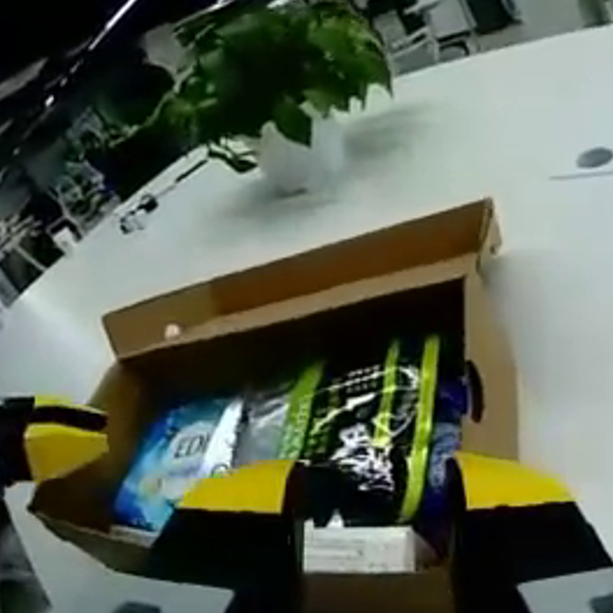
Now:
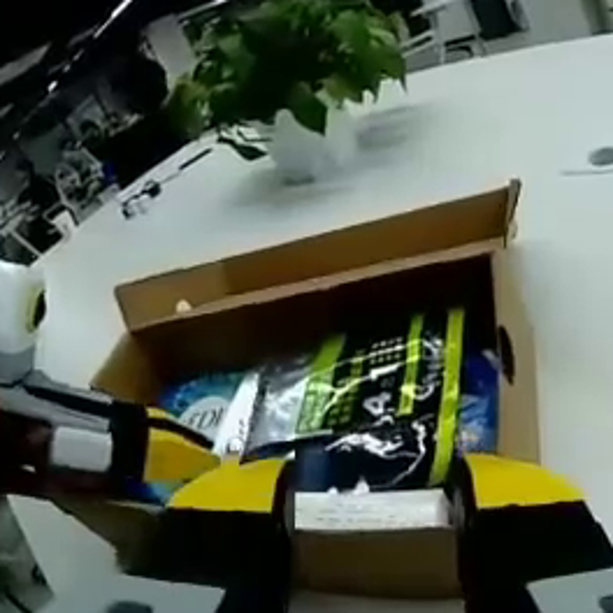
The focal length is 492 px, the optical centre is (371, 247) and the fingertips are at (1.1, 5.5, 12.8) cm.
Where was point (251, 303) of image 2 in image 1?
[235, 329]
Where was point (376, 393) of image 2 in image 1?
[352, 423]
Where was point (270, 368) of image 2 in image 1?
[252, 394]
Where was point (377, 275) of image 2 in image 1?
[356, 299]
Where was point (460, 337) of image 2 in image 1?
[435, 366]
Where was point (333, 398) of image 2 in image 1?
[311, 427]
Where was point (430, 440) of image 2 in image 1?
[403, 474]
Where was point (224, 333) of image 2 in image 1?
[209, 359]
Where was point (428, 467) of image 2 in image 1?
[398, 504]
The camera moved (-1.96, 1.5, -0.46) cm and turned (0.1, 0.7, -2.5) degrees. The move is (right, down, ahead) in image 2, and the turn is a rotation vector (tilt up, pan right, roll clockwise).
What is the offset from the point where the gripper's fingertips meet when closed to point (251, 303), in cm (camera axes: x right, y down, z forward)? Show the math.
Match in image 1: (235, 329)
Lens distortion: too large to triangulate
Depth by eye ≈ 31.2 cm
Right of the camera ≈ -7.8 cm
Down from the camera ≈ 3.6 cm
Offset = (right, down, depth) − fingertips = (-7.8, 3.6, 31.2) − (1.1, 5.5, 12.8) = (-8.9, -1.9, 18.4) cm
Would the fingertips close on that exact spot? no
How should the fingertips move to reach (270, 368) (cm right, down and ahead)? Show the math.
Match in image 1: (252, 394)
Lens distortion: too large to triangulate
Depth by eye ≈ 31.5 cm
Right of the camera ≈ -6.7 cm
Down from the camera ≈ 8.0 cm
Offset = (right, down, depth) − fingertips = (-6.7, 8.0, 31.5) − (1.1, 5.5, 12.8) = (-7.8, 2.5, 18.7) cm
Would the fingertips close on that exact spot? no
